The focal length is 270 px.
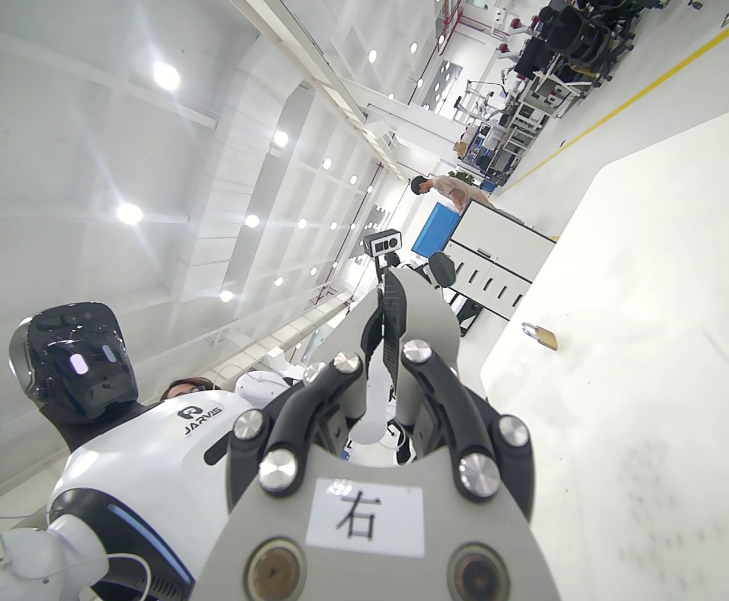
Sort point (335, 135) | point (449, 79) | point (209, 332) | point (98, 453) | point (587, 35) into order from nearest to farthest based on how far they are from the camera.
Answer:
point (98, 453)
point (587, 35)
point (209, 332)
point (335, 135)
point (449, 79)

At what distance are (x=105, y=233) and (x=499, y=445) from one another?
4095 mm

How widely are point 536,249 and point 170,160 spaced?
3893 mm

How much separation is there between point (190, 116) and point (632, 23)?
556.2cm

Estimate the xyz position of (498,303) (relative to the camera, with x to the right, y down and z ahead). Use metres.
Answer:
(0.970, 0.148, 2.104)

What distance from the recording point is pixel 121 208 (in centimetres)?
281.6

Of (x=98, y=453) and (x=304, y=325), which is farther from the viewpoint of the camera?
(x=304, y=325)

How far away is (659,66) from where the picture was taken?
6.794ft

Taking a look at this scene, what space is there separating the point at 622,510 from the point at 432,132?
5.949 metres

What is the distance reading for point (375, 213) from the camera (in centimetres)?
708.4

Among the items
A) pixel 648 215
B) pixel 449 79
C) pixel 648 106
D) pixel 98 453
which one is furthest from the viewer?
pixel 449 79

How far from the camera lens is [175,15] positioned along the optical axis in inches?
90.75

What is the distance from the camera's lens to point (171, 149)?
116.88 inches

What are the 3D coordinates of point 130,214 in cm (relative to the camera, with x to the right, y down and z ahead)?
(-275.4, -78.6, 292.6)

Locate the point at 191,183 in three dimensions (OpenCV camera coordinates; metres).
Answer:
(-2.315, -1.286, 3.369)

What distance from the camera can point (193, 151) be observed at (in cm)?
320.5

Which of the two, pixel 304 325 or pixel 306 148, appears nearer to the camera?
pixel 306 148

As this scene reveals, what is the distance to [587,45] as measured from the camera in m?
3.237

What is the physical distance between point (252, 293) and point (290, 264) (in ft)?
3.485

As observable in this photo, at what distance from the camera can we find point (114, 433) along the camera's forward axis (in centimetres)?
38.8

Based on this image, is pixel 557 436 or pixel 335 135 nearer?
pixel 557 436

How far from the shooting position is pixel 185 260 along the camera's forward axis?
3.748 meters

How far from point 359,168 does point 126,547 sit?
698.8cm
